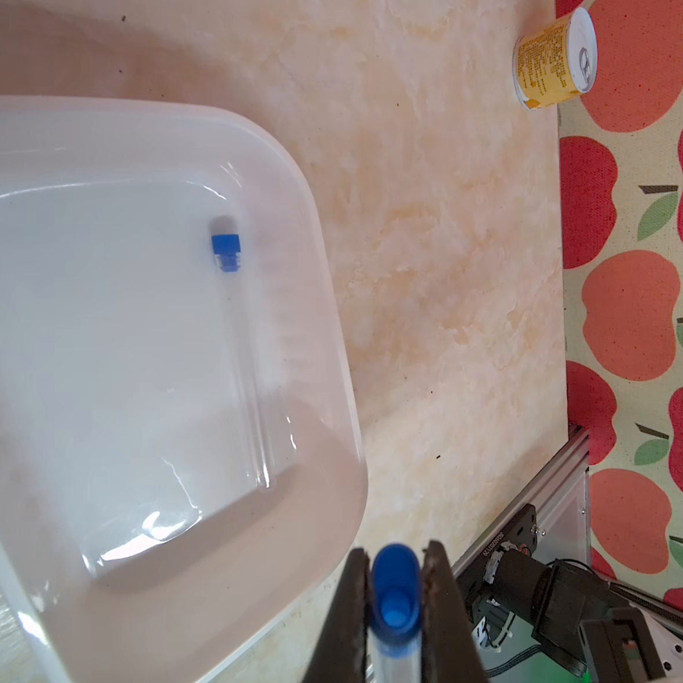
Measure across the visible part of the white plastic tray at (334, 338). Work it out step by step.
Real span ≈ 25.0 cm
Opposite edges: (7, 96), (271, 625)
Span in the image = √((271 − 7)² + (625 − 96)²) = 591 px
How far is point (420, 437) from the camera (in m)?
0.387
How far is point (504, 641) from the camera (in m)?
0.439
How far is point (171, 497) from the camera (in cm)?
23.3
